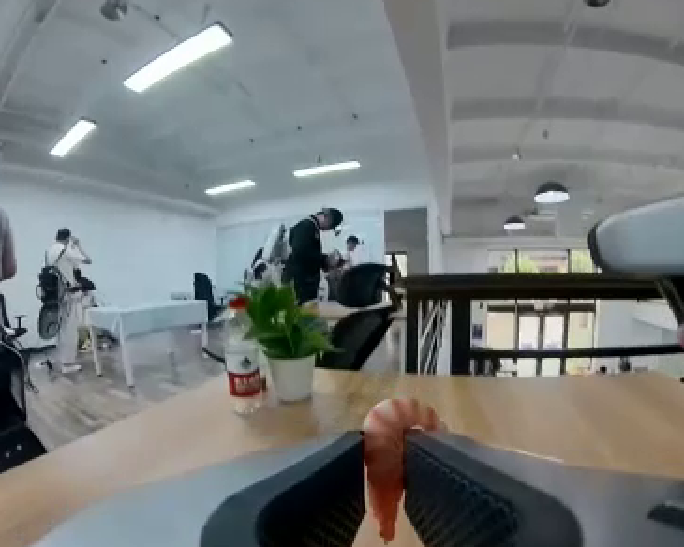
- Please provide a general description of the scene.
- The photo shows a bright indoor space with white walls, ceiling lights and several people in the background. In the foreground, a gripper holds a shrimp-like item above a wooden table on which a bottle and a potted plant stand. A dark railing on the right overlooks a lower area with large windows and glass doors.
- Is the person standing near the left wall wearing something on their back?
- Yes, a dark pack.
- What is the depth value of the spot at 401,188?
- 5.70 m.
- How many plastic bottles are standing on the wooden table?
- One bottle.
- checking depth order, the spot at 156,461 or the small potted plant at pixel 282,338 nearer the camera?
- The spot at 156,461.
